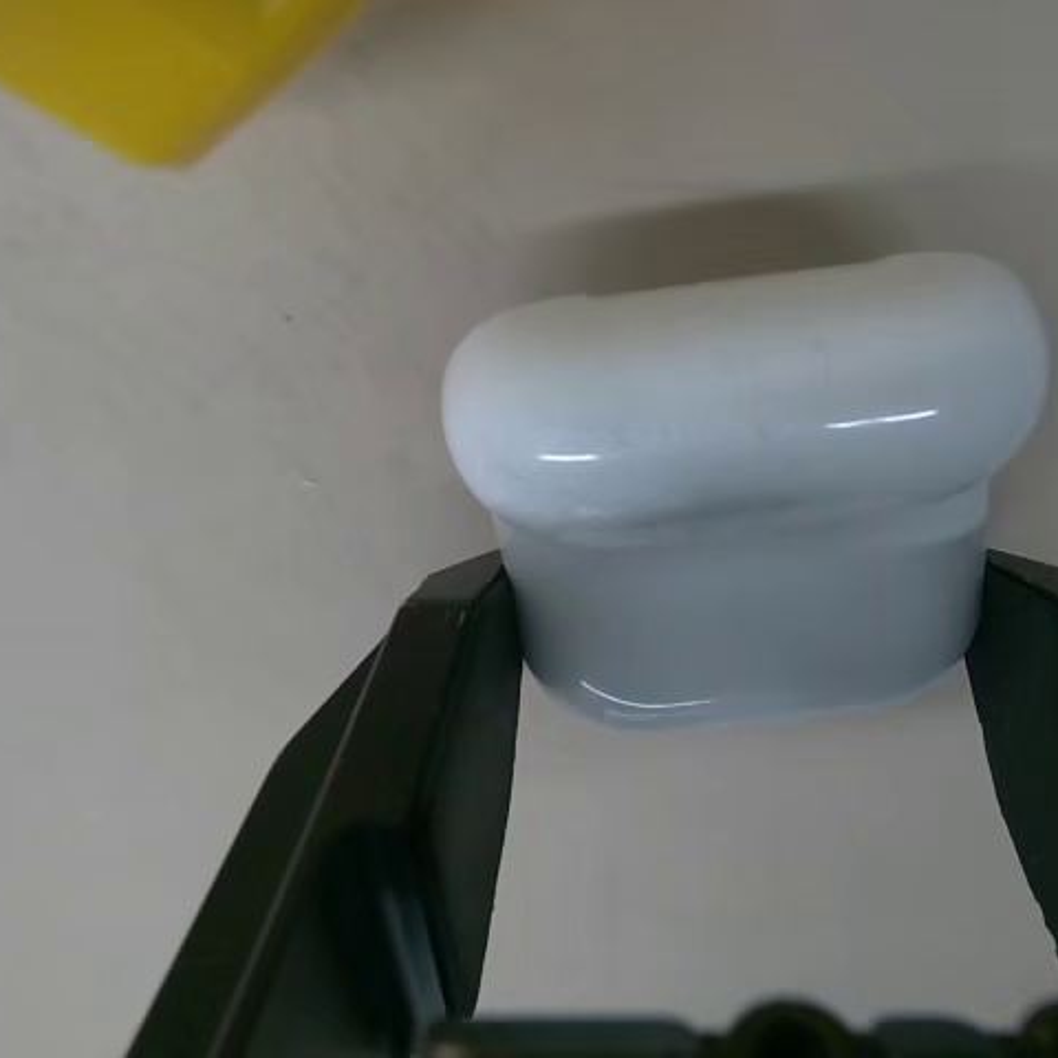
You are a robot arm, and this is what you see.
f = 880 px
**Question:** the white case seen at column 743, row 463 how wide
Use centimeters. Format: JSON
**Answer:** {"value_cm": 4.7}

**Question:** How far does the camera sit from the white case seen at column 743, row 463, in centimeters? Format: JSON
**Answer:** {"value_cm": 7.1}

